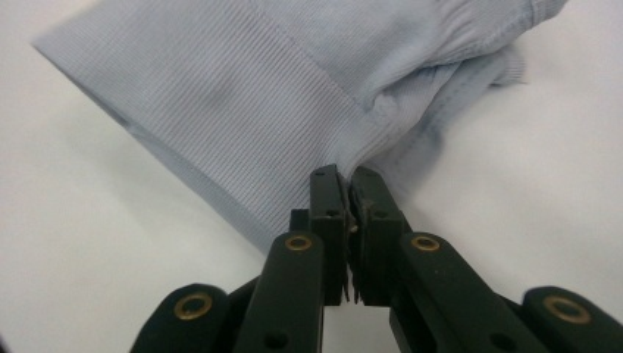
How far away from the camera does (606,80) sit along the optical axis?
14.7cm

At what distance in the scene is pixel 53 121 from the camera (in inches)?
6.38

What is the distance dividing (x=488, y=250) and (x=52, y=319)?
0.177 meters

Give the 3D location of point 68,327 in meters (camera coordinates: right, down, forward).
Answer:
(-0.097, 0.061, 0.127)

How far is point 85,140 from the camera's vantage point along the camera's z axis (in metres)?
0.157

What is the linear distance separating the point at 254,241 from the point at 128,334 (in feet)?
0.202

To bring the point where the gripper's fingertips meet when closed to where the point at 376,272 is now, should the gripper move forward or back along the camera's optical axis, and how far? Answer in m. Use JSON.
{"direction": "back", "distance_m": 0.037}

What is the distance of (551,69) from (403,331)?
6.01 inches

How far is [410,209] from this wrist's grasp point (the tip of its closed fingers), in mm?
27

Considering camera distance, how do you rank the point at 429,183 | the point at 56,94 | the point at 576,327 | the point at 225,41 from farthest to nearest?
1. the point at 56,94
2. the point at 429,183
3. the point at 225,41
4. the point at 576,327

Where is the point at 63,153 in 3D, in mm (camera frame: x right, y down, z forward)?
(-121, -11, 155)

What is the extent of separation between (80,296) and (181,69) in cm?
10.5

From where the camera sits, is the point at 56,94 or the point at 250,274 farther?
the point at 56,94

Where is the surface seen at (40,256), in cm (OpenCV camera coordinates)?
(-11.8, 3.5, 13.8)

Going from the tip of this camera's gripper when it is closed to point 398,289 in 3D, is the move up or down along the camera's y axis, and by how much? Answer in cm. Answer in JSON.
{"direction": "down", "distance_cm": 1.9}

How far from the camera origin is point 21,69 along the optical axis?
17.5cm

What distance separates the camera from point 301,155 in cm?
10.2

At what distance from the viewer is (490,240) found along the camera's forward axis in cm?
12.7

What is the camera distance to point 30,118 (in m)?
0.164

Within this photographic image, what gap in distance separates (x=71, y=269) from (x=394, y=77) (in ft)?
0.496

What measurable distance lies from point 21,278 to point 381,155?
0.159 metres

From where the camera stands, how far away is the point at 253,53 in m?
0.097

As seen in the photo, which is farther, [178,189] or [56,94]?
[56,94]

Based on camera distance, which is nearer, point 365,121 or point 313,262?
point 313,262

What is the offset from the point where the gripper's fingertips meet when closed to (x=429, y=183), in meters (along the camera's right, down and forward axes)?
(0.035, -0.004, 0.004)

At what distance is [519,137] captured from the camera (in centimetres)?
14.1

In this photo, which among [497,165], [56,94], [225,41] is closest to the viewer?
[225,41]
